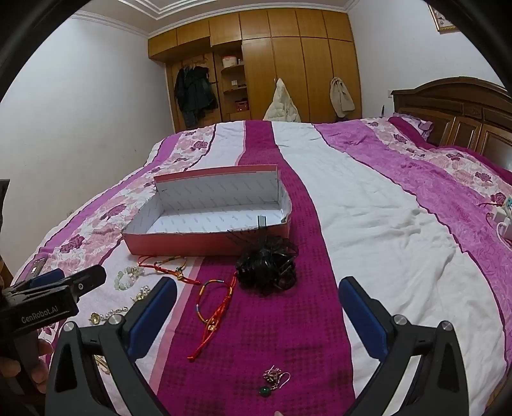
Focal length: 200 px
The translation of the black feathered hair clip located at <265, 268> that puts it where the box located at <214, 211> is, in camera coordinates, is 3.9 inches to the left, 2.9 inches up and 7.4 inches forward.
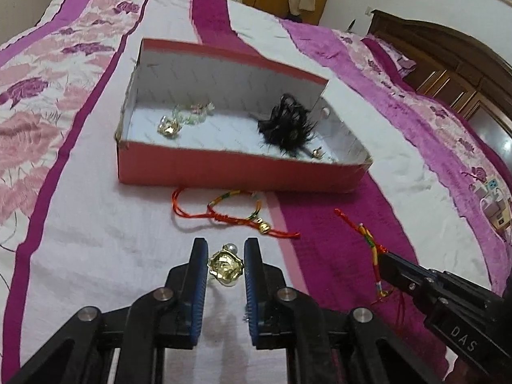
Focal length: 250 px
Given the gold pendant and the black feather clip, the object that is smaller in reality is the gold pendant.
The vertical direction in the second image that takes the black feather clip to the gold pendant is down.
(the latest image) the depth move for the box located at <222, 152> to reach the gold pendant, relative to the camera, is closer
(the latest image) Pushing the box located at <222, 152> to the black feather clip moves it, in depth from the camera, farther
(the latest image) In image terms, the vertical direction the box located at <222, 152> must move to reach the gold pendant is down.
